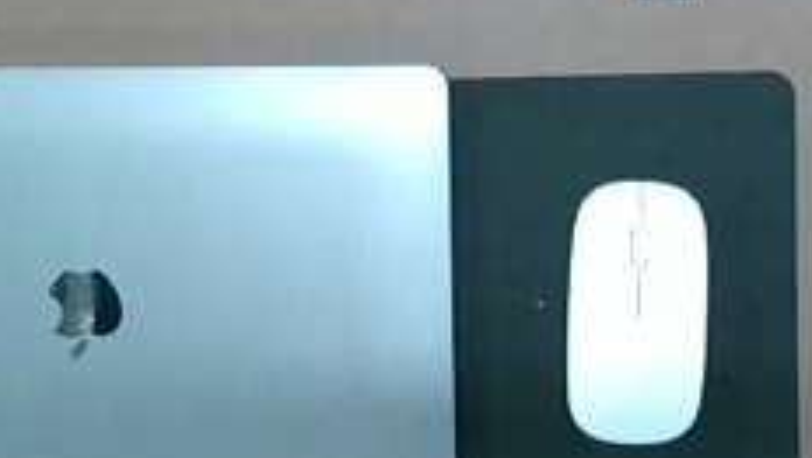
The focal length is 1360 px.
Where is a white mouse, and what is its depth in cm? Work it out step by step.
Pixel: (638, 232)
Endpoints: (636, 183), (636, 442)
Size in the image = 442 - 183 = 259 px
True size: about 11.2 cm
Depth = focal length * true size / size in the image = 1360 * 11.2 / 259 = 58.8 cm
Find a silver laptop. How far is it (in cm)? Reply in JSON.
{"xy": [61, 309], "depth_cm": 56.7}
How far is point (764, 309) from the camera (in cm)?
58.6
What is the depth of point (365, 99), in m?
0.56
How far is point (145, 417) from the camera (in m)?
0.57
